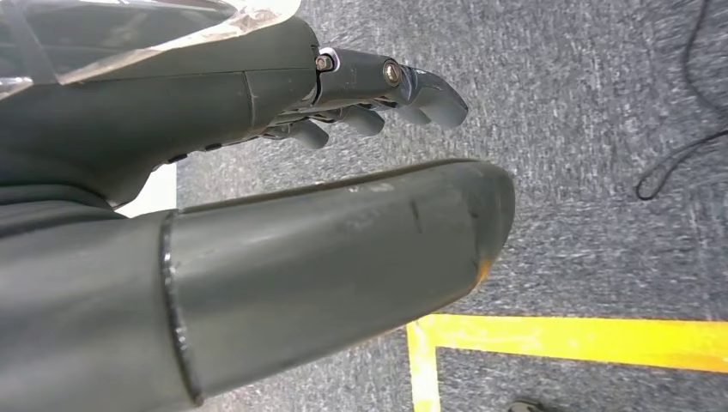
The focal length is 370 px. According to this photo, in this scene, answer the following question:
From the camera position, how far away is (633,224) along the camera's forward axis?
18.65 inches

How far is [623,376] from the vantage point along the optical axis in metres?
0.471

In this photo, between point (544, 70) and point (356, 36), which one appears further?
point (356, 36)

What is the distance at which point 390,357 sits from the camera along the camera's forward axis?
0.679 m

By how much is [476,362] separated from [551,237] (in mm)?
230

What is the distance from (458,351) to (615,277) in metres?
0.256

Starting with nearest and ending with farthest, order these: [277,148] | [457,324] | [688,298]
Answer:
[688,298] < [457,324] < [277,148]

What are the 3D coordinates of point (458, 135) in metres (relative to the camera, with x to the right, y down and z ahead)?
(0.154, -0.124, 0.615)

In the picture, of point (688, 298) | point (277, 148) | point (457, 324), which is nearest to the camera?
point (688, 298)

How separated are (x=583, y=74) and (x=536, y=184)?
16.5 cm

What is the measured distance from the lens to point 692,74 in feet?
1.468

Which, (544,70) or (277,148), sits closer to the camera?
(544,70)

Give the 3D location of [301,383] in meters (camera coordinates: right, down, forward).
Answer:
(-0.141, 0.382, 0.808)

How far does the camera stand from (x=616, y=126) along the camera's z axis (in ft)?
1.605

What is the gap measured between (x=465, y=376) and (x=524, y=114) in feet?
1.385

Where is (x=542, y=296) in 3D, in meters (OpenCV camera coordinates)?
(0.255, 0.126, 0.533)

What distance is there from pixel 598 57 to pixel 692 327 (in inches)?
14.29

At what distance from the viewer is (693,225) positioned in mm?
439

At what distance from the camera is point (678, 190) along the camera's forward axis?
449mm

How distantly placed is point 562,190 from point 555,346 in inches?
8.68

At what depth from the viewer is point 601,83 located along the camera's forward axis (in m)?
0.500

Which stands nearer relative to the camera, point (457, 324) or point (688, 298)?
point (688, 298)

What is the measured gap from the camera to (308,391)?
0.795 meters
